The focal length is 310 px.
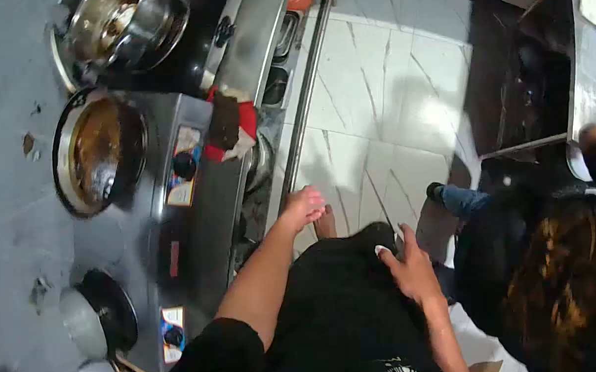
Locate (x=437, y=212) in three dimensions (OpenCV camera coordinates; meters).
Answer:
(0.640, 0.121, 1.291)

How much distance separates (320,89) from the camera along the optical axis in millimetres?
1448

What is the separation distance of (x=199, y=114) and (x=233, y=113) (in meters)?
0.080

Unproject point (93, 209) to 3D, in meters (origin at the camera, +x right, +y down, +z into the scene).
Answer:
(-0.499, 0.054, 0.614)

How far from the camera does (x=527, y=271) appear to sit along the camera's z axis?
37.3 centimetres

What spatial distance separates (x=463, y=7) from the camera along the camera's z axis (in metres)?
1.252

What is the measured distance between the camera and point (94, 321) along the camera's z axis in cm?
58.2

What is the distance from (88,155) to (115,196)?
126 millimetres

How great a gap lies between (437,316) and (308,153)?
1110mm

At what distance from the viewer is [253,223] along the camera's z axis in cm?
134.7

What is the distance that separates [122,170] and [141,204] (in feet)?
0.296

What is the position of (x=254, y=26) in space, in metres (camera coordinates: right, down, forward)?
(-0.117, -0.385, 0.665)

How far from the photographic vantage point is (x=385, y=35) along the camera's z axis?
4.487 ft

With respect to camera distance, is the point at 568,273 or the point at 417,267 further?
the point at 417,267

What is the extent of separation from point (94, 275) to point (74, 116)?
0.396 meters

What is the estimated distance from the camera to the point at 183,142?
24.20 inches

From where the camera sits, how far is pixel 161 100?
594mm

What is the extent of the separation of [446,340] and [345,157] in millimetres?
1113

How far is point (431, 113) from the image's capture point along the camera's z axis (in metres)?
1.341
